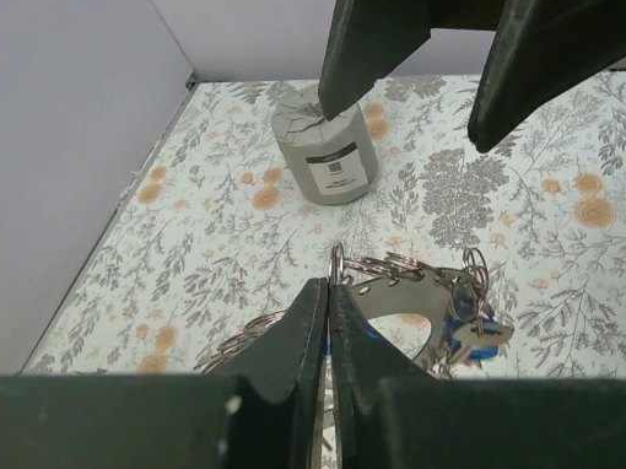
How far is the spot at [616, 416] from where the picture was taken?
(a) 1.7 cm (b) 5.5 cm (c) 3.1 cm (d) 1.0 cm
(c)
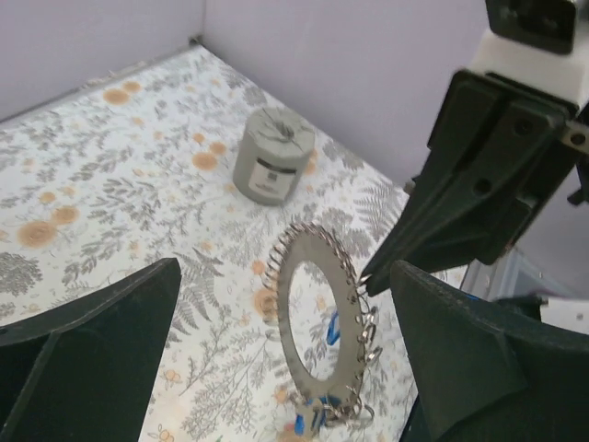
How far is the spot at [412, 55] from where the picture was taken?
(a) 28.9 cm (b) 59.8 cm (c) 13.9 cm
(b)
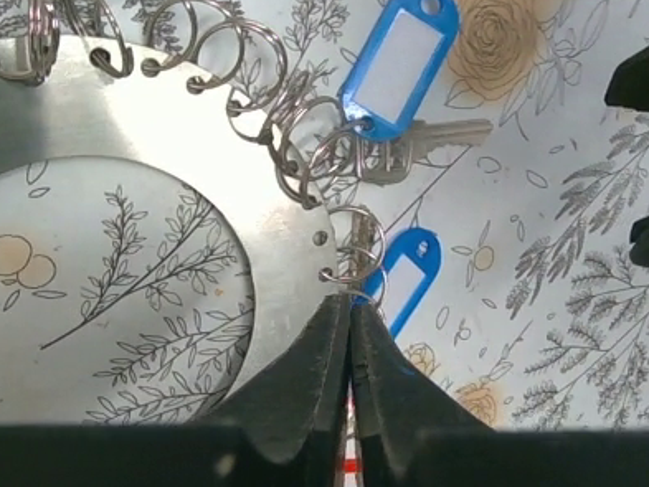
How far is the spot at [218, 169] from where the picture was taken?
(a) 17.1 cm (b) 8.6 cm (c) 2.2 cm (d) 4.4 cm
(a)
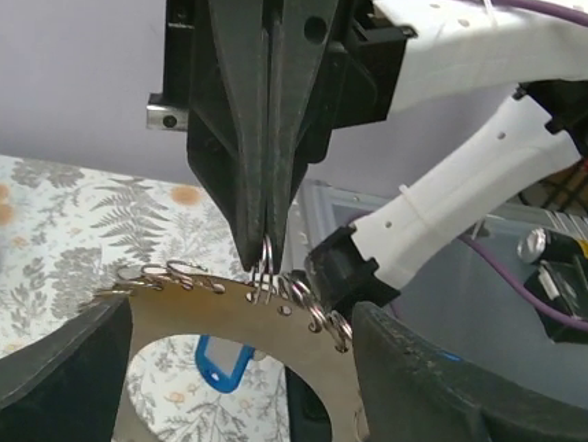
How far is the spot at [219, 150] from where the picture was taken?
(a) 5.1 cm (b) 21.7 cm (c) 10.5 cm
(b)
